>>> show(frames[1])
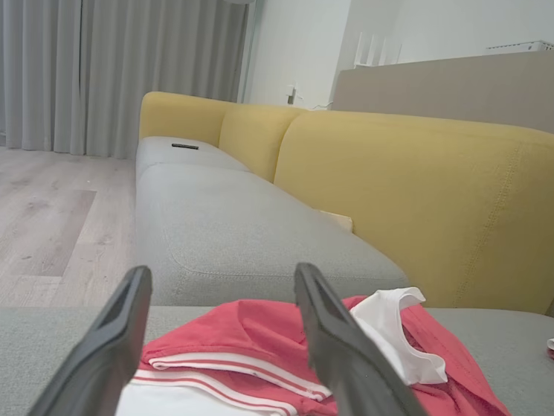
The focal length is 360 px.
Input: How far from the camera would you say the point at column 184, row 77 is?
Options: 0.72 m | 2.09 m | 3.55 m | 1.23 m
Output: 3.55 m
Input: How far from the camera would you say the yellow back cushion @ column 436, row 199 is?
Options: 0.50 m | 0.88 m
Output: 0.88 m
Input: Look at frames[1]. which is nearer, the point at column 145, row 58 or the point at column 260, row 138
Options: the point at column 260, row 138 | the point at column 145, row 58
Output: the point at column 260, row 138
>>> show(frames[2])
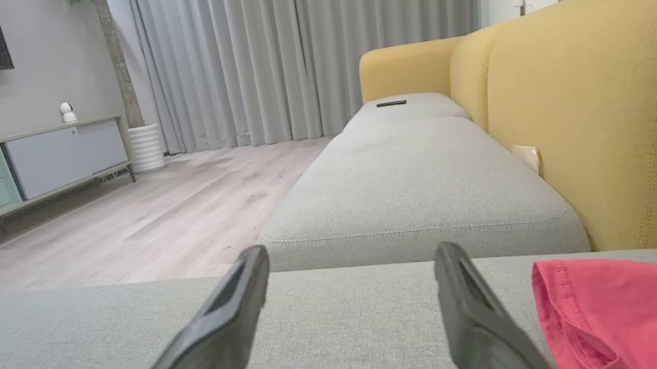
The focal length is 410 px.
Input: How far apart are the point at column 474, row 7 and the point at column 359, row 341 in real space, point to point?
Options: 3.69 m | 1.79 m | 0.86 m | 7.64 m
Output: 3.69 m
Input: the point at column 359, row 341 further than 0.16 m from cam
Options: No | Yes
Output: Yes
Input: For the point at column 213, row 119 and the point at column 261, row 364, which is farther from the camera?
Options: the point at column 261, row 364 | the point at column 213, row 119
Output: the point at column 213, row 119
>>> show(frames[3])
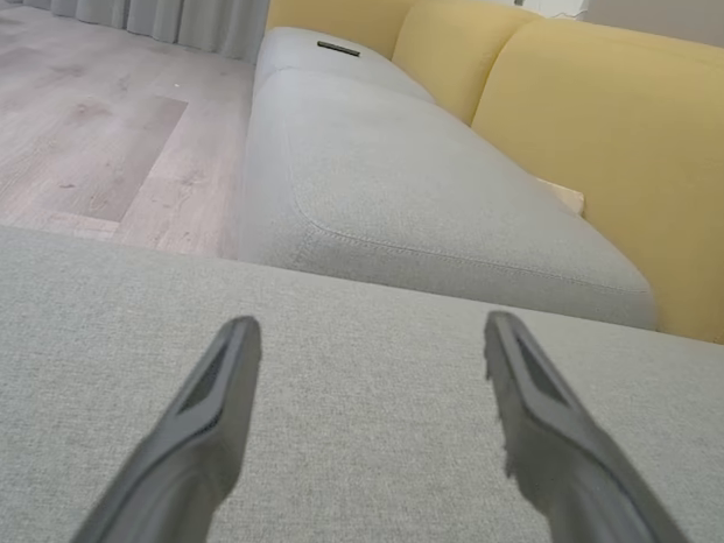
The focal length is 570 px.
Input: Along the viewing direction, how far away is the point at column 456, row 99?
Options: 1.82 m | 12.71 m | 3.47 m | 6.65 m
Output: 1.82 m
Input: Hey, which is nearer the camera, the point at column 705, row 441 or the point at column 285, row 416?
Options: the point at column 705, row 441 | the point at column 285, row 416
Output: the point at column 285, row 416
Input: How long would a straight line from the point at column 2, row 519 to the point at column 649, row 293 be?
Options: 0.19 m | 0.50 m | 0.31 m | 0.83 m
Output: 0.83 m
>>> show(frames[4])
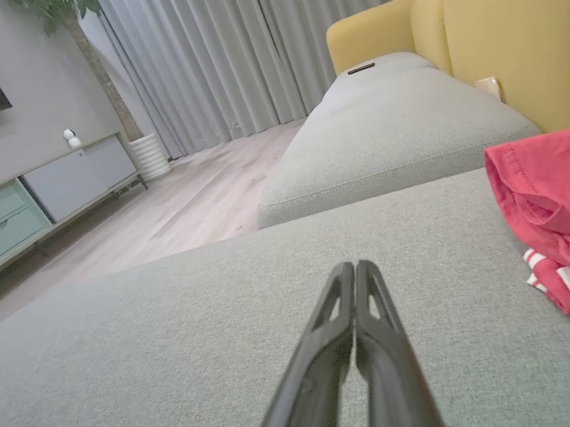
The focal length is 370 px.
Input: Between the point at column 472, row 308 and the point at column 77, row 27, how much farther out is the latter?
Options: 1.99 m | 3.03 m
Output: 3.03 m
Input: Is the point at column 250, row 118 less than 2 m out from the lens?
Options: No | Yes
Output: No
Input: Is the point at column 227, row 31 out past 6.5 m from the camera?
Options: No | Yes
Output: No
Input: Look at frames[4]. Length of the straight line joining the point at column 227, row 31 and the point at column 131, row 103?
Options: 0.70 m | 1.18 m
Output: 1.18 m
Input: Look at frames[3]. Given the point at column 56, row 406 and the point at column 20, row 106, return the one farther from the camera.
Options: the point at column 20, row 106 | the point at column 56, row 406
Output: the point at column 20, row 106
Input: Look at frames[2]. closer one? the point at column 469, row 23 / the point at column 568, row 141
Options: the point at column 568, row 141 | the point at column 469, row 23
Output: the point at column 568, row 141
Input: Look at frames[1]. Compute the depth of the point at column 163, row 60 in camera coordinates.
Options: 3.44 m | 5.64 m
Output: 3.44 m
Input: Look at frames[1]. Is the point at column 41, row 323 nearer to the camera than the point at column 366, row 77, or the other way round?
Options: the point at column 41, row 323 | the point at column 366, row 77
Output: the point at column 41, row 323
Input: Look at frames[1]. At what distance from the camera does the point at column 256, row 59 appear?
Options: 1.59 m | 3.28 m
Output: 3.28 m
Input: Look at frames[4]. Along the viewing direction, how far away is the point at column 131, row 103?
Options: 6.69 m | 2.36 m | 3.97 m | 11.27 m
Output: 3.97 m
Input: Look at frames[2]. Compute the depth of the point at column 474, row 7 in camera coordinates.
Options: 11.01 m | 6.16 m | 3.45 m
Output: 3.45 m
